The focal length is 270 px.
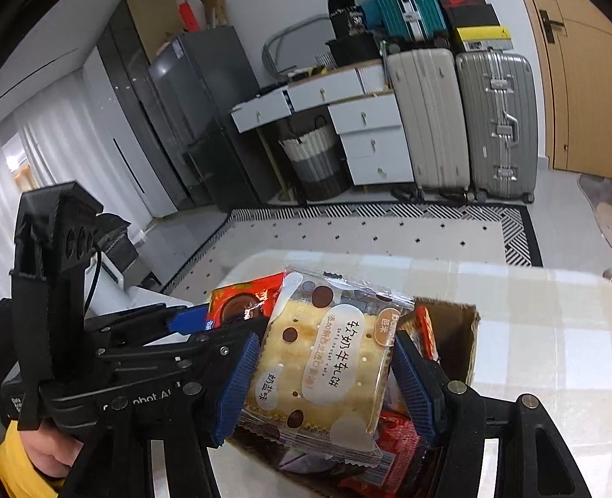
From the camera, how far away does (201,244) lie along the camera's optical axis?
2095 millimetres

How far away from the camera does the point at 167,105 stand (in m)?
1.832

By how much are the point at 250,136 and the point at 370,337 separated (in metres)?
2.025

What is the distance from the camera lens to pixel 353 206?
5.336 feet

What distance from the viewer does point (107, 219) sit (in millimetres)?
1537

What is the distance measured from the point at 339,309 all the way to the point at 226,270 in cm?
159.7

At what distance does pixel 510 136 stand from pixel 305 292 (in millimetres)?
1364

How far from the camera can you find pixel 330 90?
1250 mm

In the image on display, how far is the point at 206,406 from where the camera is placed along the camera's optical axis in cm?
6.4

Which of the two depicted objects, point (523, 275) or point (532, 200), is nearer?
point (523, 275)

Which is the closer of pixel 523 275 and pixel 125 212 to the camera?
pixel 523 275

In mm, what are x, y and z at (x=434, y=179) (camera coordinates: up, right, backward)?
(400, 710, -1323)

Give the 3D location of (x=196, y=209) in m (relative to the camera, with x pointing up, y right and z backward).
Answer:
(0.459, -1.248, -2.828)

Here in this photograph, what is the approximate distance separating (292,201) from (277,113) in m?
0.712

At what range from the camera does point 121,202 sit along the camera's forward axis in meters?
2.956

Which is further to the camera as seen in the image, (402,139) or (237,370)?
(402,139)

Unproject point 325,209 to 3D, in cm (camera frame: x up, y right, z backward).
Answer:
(26.2, 12.7, -172.8)

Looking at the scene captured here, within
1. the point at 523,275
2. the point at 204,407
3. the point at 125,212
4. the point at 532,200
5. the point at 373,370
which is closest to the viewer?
the point at 204,407

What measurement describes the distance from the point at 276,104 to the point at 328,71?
1.205ft

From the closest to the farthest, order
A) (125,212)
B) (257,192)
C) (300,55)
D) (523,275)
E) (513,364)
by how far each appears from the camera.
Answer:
1. (513,364)
2. (523,275)
3. (300,55)
4. (257,192)
5. (125,212)

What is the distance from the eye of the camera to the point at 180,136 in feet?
6.701

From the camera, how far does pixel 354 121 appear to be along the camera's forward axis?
4.360 feet

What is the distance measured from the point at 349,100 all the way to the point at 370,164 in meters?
0.407
